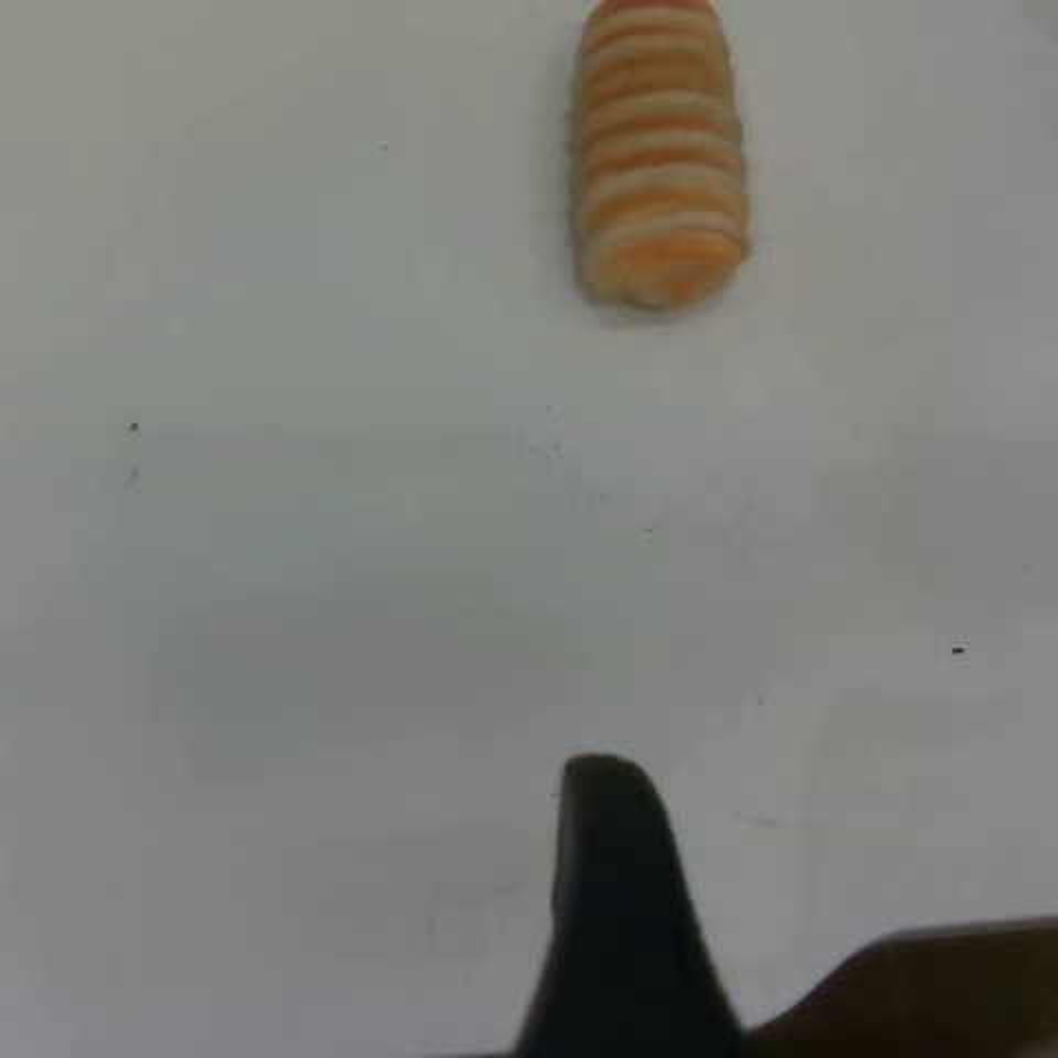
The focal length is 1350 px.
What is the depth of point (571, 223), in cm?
54.0
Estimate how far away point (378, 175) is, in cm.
55.4
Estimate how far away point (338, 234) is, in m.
0.542
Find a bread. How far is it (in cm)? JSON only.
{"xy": [657, 164], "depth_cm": 50.4}
